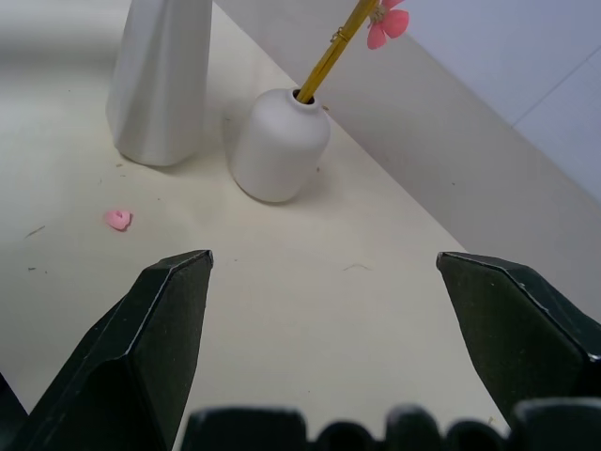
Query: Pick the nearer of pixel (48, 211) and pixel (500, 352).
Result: pixel (500, 352)
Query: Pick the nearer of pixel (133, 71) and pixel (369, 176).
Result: pixel (133, 71)
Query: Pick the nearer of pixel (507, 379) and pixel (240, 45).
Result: pixel (507, 379)
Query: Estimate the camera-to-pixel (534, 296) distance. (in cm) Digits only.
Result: 6.9
